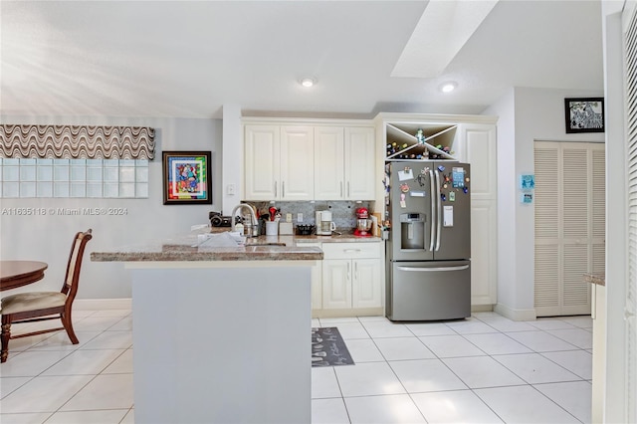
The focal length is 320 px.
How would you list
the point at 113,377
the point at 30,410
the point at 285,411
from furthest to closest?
the point at 113,377, the point at 30,410, the point at 285,411

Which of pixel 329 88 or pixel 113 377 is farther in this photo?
pixel 329 88

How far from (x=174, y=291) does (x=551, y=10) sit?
3.48 meters

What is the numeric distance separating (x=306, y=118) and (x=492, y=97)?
219 cm

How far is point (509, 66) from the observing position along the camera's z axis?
3250 mm

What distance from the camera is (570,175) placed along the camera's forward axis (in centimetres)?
363

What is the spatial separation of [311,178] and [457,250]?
1843mm

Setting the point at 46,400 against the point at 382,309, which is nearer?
the point at 46,400

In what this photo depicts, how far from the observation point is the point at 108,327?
3.33 m

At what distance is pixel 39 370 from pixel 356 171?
11.2 ft

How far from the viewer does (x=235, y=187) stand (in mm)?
3701

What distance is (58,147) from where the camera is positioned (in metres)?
3.82

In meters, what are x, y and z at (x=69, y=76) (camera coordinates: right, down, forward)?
(-2.44, -1.33, 3.15)

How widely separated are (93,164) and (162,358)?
11.2 feet

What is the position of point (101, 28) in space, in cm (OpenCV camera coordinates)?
(-174, -147, 256)

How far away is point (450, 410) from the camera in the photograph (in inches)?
75.7

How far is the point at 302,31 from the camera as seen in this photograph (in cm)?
271

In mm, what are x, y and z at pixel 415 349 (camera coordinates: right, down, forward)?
(844, 1199, 2793)

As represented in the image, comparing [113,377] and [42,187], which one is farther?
[42,187]

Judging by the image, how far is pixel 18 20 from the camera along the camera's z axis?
8.00ft

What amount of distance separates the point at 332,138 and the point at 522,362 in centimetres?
286

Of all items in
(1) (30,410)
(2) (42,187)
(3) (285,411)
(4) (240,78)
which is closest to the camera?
(3) (285,411)

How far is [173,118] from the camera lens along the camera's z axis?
4066mm
